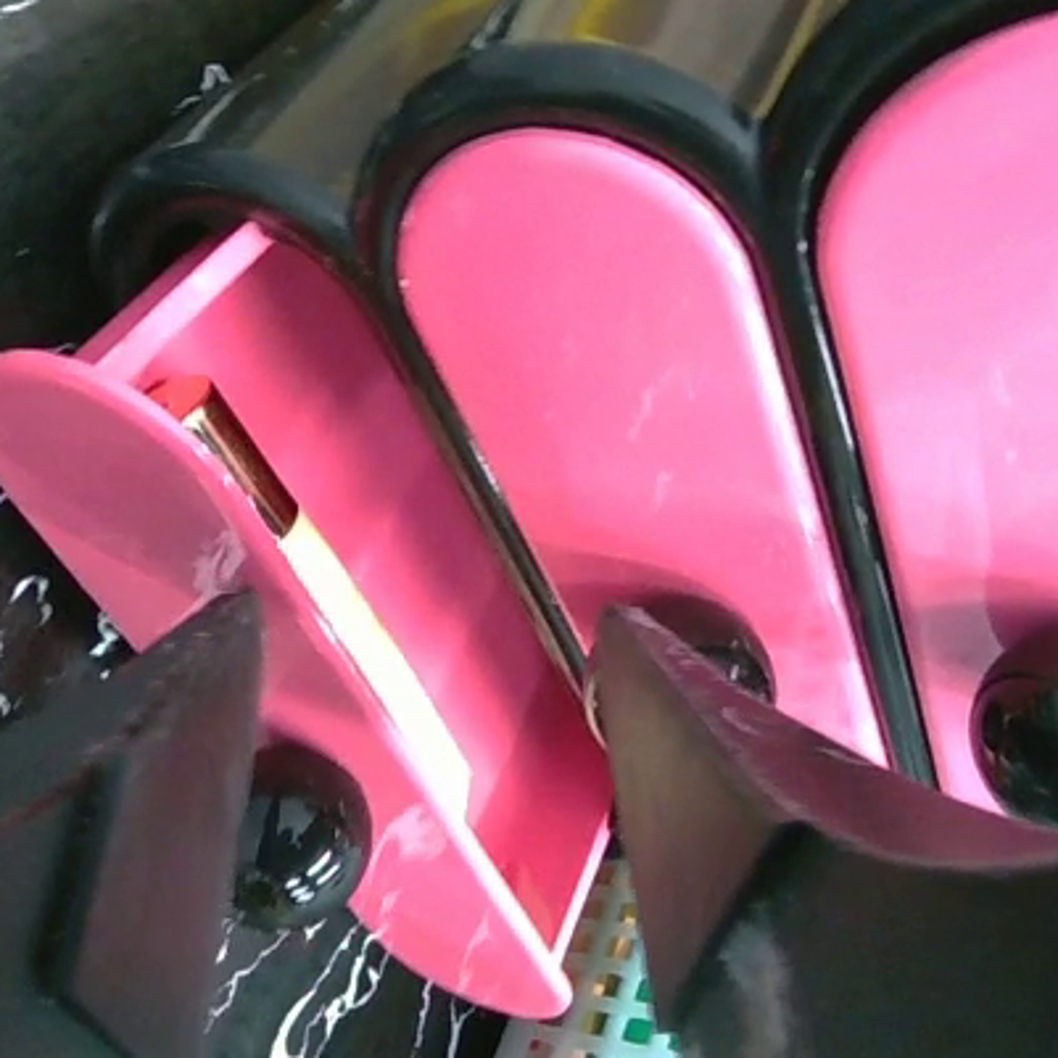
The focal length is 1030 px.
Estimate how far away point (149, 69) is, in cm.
19.5
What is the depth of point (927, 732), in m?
0.166
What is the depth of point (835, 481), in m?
0.137
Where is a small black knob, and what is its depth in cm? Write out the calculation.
Position in the image: (302, 856)
Endpoints: (287, 926), (322, 758)
Size in pixels = sqrt((322 - 287)^2 + (926 - 758)^2) = 172 px
Physical size: about 2.7 cm
Depth = focal length * physical size / size in pixels = 1030 * 2.7 / 172 = 16.2 cm
